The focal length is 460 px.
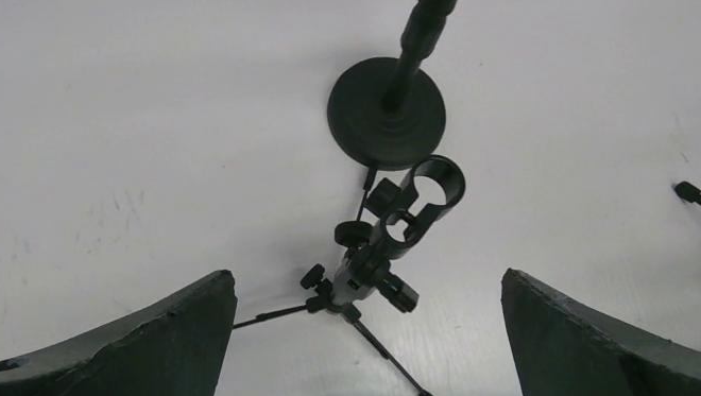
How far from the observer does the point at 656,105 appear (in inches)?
18.70

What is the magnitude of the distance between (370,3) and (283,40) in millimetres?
98

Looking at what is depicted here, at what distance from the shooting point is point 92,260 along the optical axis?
37.2 centimetres

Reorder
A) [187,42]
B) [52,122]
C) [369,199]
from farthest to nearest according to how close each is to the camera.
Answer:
[187,42]
[52,122]
[369,199]

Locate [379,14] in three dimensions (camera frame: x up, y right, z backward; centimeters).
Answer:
(18.3, 3.0, -47.1)

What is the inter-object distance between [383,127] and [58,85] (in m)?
0.283

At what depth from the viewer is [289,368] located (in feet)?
1.185

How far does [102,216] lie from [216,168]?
97 mm

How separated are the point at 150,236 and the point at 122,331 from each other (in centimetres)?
31.1

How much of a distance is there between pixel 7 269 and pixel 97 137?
0.123 meters

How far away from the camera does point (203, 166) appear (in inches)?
15.91

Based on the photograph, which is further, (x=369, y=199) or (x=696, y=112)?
(x=696, y=112)

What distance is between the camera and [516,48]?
0.476m

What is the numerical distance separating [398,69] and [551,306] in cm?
27.8

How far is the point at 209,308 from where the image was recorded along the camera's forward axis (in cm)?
12.5

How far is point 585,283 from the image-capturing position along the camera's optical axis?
1.336 feet

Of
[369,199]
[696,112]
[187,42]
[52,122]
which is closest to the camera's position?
[369,199]

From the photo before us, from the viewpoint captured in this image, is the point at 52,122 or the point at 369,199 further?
the point at 52,122

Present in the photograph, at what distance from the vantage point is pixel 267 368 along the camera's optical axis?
35.9 centimetres

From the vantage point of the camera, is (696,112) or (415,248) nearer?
(415,248)

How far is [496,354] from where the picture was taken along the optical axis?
1.247 feet

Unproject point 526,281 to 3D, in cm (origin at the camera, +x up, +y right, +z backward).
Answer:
(-2.3, 4.9, -12.5)

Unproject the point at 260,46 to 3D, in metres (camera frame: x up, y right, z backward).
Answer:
(0.142, -0.084, -0.445)
